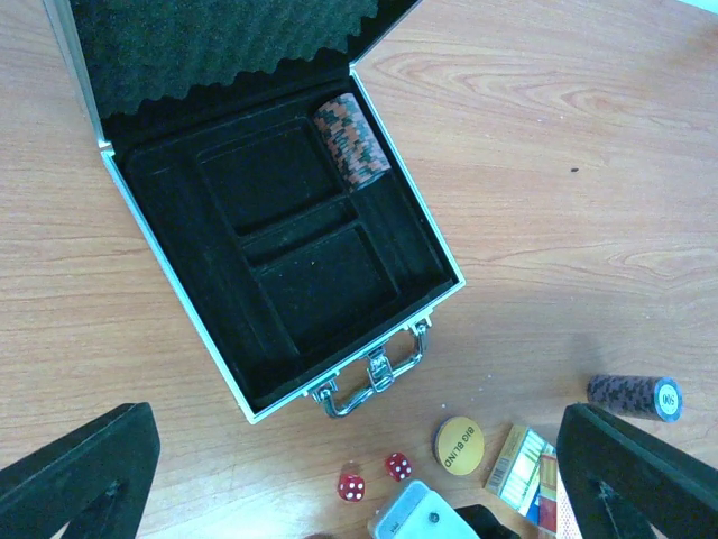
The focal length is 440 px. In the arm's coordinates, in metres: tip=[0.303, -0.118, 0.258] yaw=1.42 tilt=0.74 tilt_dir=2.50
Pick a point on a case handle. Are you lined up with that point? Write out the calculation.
Case handle: pixel (383, 375)
Going straight down, the gripper lands at: (231, 383)
Error right in the picture ≈ 0.118 m
Error up in the picture ≈ 0.004 m
Picture right, in the arm's axes = (cos(yaw), sin(yaw)) = (cos(1.42), sin(1.42)) = (0.150, 0.989)
Picture up, in the arm's axes = (-sin(yaw), cos(yaw)) = (-0.989, 0.150)
Move = error right × picture right + error up × picture up = 0.118 × (0.150, 0.989) + 0.004 × (-0.989, 0.150) = (0.014, 0.117) m
Goal = tip + move = (0.303, -0.118) + (0.014, 0.117) = (0.317, -0.001) m
Length of the move = √(0.014² + 0.117²) = 0.118 m
Lined up (within 0.02 m)? 0.118 ≥ 0.02, so no
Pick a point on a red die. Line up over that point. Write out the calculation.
Red die: pixel (397, 465)
Going straight down, the gripper lands at: (231, 383)
Error right in the picture ≈ 0.131 m
Error up in the picture ≈ -0.065 m
Picture right, in the arm's axes = (cos(yaw), sin(yaw)) = (cos(1.42), sin(1.42)) = (0.150, 0.989)
Picture up, in the arm's axes = (-sin(yaw), cos(yaw)) = (-0.989, 0.150)
Move = error right × picture right + error up × picture up = 0.131 × (0.150, 0.989) + (-0.065) × (-0.989, 0.150) = (0.084, 0.120) m
Goal = tip + move = (0.303, -0.118) + (0.084, 0.120) = (0.387, 0.002) m
Length of the move = √(0.084² + 0.120²) = 0.146 m
Lined up before moving (within 0.02 m)? 0.146 ≥ 0.02, so no
